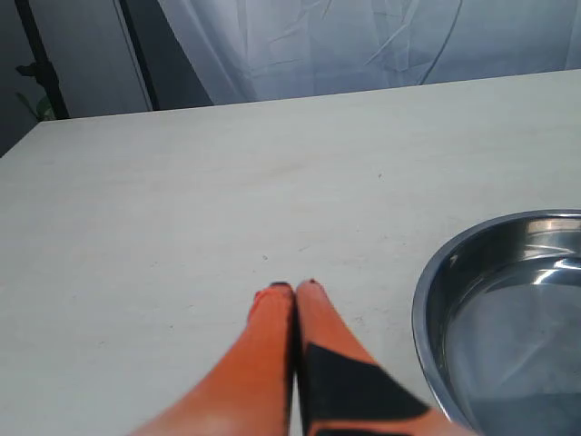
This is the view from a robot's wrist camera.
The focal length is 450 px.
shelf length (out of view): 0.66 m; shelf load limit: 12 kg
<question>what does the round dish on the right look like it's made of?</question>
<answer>shiny metal, probably steel</answer>
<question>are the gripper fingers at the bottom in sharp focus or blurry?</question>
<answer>blurry</answer>
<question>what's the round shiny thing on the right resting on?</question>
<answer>the pale tabletop</answer>
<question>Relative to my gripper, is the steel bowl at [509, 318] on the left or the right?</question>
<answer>Right.</answer>
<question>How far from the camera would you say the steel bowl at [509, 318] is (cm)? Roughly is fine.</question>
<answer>About 33 centimeters.</answer>
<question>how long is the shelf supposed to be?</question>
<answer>the shelf is listed as 0.66 m long.</answer>
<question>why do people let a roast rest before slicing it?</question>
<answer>resting lets the juices settle back into the meat so fewer run out when it's cut.</answer>
